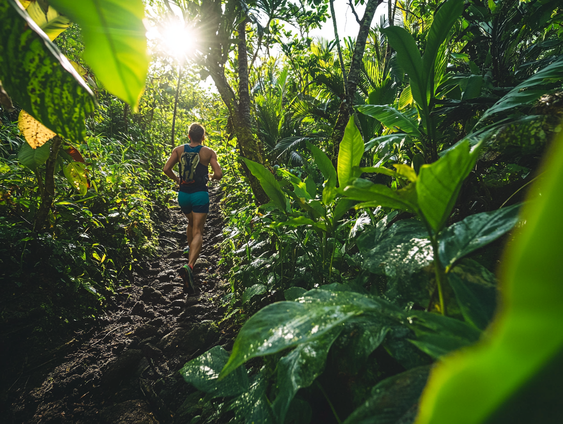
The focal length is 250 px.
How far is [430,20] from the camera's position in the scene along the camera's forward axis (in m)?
3.28

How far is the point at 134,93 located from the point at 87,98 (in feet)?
0.46

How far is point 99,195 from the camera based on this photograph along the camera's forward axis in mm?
2686

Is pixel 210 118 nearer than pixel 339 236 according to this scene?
No

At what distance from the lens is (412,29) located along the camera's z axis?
13.5 feet

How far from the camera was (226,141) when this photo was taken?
437 centimetres

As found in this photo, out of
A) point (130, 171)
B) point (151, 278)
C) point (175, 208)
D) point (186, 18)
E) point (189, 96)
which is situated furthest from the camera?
point (189, 96)

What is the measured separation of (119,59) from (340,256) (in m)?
1.01

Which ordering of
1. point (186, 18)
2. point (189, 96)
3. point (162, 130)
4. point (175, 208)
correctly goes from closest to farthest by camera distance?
1. point (186, 18)
2. point (175, 208)
3. point (162, 130)
4. point (189, 96)

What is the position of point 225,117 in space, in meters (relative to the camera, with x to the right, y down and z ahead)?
(-1.26, -2.15, 5.66)

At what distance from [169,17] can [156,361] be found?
4019 mm

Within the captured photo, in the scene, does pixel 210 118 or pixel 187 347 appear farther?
pixel 210 118

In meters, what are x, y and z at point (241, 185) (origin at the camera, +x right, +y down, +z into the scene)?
(-0.59, -0.39, 3.67)

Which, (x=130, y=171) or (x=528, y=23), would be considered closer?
(x=528, y=23)

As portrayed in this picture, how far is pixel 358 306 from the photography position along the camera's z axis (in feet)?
1.39

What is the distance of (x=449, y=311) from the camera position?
49 centimetres

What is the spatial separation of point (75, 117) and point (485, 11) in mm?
2584

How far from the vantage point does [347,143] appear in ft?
2.87

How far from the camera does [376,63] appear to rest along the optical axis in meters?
3.32

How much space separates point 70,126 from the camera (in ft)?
1.26

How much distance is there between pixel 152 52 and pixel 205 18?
3.00 meters

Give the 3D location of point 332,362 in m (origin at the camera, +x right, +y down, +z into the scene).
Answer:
(0.15, 0.43, 0.72)

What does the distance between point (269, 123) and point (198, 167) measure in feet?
6.20
